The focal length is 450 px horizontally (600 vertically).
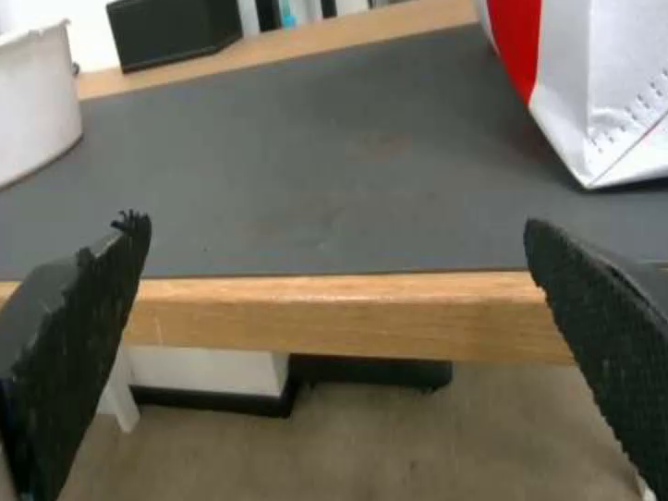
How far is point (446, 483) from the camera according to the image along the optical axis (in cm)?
103.2

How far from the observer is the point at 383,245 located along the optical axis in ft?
0.755

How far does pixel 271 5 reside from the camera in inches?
38.65

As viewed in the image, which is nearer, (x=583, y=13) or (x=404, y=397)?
(x=583, y=13)

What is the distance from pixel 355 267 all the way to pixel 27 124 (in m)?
0.348

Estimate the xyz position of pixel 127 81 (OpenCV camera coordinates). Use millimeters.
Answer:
(-353, -217, 747)

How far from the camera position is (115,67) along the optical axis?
3.009 feet

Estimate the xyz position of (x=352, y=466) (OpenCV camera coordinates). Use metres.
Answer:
(0.043, 0.387, 1.101)

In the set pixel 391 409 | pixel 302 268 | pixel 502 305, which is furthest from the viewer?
pixel 391 409

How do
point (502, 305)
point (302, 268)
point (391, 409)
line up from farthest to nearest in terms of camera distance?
1. point (391, 409)
2. point (302, 268)
3. point (502, 305)

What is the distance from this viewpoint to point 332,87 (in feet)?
1.473

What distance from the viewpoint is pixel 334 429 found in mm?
1183

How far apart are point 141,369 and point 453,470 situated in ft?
2.972

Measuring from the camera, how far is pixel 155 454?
123.5 cm

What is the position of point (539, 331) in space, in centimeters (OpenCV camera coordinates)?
(8.4, 2.5, 19.2)

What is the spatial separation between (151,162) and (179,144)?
3.2cm

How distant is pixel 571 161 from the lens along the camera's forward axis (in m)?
0.217

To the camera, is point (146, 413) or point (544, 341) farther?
point (146, 413)

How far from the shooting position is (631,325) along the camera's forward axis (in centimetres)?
8.9

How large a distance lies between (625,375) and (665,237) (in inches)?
5.14

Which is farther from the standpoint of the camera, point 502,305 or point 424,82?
point 424,82

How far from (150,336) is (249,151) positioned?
0.154m

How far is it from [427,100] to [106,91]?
57.4 centimetres
